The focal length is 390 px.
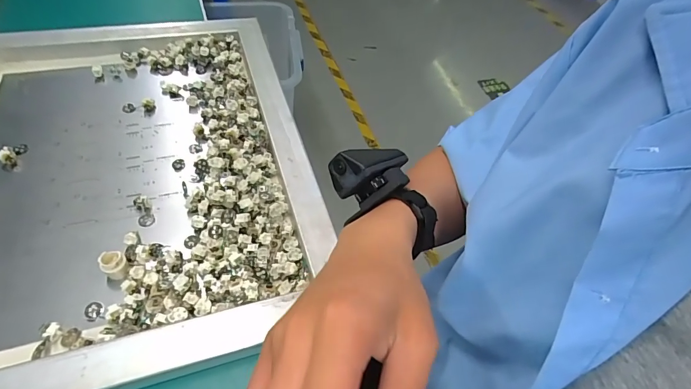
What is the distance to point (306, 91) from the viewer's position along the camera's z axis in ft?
5.60

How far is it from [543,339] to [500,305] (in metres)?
0.03

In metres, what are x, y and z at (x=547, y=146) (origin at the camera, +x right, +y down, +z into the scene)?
(0.132, -0.031, 0.256)

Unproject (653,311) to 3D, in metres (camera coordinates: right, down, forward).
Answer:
(0.146, 0.055, 0.186)

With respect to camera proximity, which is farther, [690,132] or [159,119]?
[159,119]

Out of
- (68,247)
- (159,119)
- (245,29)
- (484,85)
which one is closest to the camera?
(68,247)

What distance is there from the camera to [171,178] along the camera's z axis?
1.484ft

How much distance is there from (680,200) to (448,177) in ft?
0.62

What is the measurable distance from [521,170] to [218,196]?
0.29 meters

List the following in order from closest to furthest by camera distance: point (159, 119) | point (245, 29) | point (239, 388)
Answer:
point (239, 388)
point (159, 119)
point (245, 29)

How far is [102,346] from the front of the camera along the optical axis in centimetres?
31.2

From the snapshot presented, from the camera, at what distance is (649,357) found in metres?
0.19

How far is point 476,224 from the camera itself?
0.28m

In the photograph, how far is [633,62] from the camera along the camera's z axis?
219 millimetres

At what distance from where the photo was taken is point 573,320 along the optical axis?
0.662 feet

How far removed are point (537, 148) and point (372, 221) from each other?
0.12 m

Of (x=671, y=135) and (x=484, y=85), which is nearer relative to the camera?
(x=671, y=135)

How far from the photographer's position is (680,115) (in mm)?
184

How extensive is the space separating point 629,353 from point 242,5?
1.49 m

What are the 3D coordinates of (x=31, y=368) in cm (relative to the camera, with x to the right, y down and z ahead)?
(-23.9, 13.3, 29.8)

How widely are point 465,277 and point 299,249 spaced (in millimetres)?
172

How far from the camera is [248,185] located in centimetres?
43.1

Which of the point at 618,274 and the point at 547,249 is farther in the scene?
the point at 547,249
